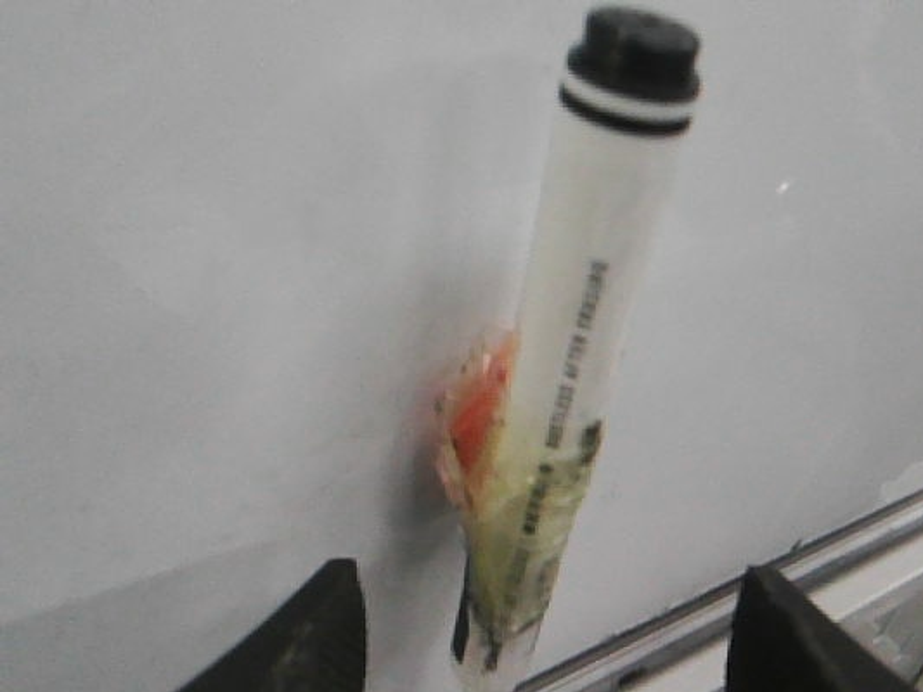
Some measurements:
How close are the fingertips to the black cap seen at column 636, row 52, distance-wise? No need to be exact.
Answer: roughly 3in
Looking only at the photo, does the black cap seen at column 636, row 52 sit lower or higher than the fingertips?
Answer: higher
